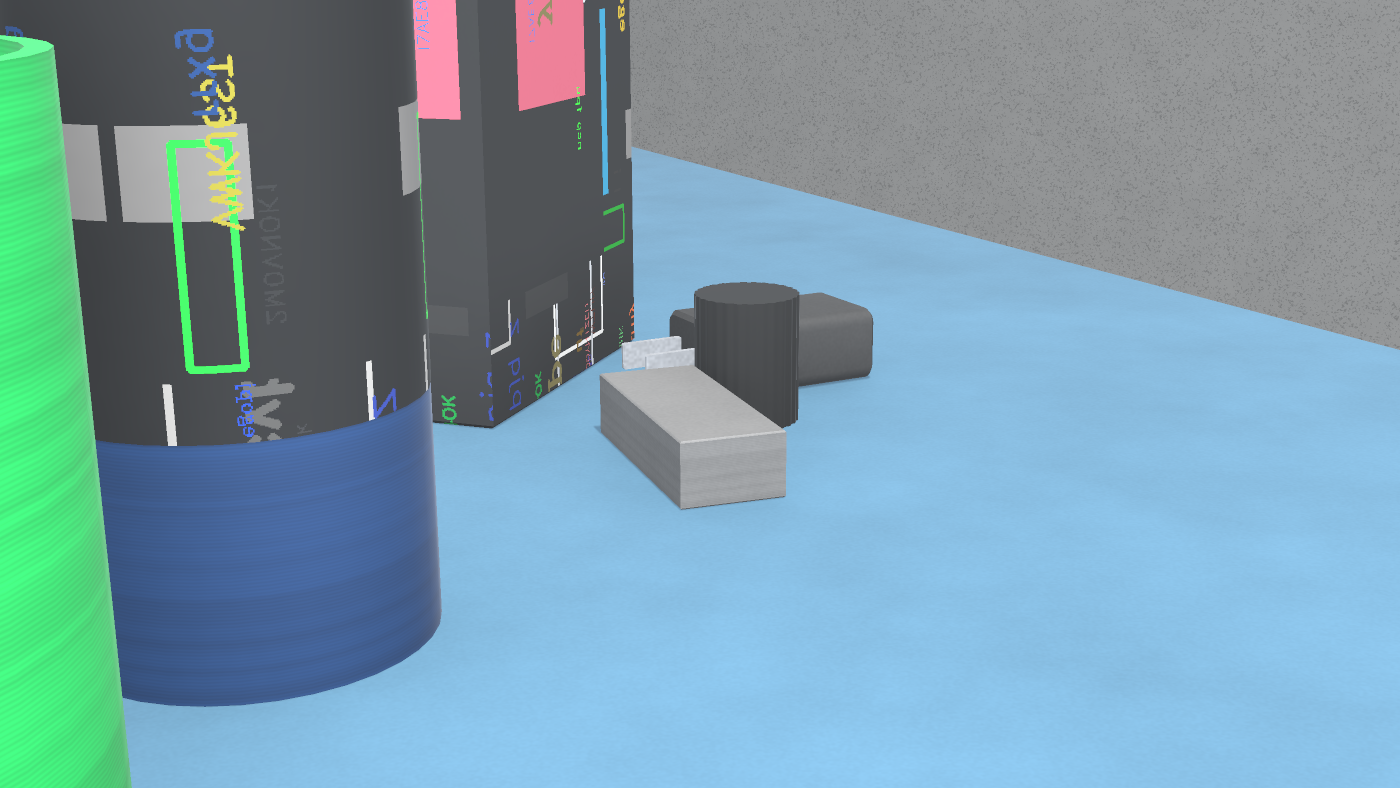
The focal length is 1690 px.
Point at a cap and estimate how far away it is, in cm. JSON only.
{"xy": [751, 344], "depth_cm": 37.3}
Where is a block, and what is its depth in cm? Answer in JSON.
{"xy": [693, 436], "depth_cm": 32.9}
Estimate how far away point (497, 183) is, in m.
0.373
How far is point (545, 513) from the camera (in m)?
0.328
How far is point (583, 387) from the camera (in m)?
0.416
